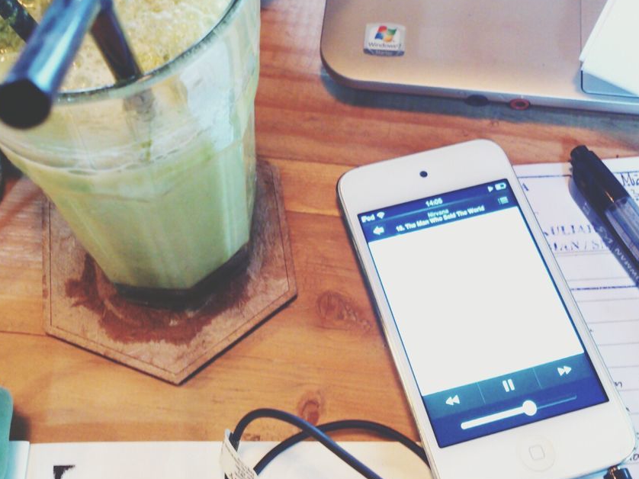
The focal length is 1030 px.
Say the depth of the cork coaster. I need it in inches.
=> 13.4 in
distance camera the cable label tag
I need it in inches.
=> 12.2 in
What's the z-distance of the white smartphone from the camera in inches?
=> 13.0 in
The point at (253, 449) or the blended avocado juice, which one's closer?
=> the blended avocado juice
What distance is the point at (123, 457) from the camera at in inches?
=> 12.6 in
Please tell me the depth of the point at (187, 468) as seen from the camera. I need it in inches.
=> 12.5 in
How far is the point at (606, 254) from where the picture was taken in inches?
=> 13.8 in
